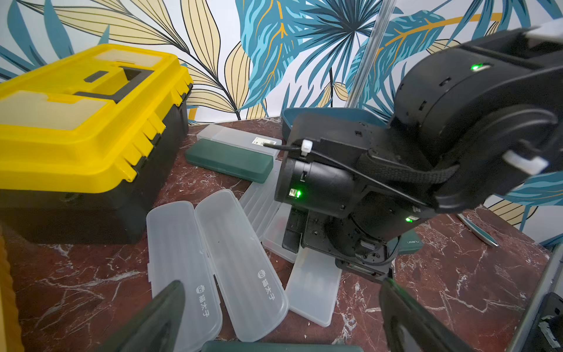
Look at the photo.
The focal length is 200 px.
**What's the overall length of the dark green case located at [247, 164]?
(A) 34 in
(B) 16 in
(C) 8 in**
(C) 8 in

